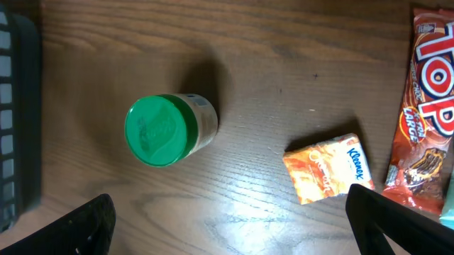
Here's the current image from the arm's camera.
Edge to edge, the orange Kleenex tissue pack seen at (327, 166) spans 69 millimetres.
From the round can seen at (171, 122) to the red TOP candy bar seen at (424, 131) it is 215 millimetres.
